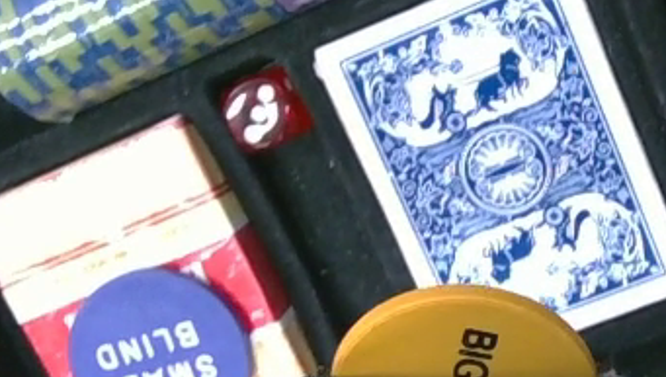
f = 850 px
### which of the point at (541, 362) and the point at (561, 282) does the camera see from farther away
The point at (561, 282).

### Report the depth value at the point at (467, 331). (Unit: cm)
Its depth is about 14.0 cm.

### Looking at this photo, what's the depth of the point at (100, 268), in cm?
23.2 cm from the camera.

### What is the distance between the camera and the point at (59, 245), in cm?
It's roughly 23.3 cm from the lens.

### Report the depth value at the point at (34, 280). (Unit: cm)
Roughly 23.7 cm.

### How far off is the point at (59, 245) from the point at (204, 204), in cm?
Straight line: 4.0 cm.

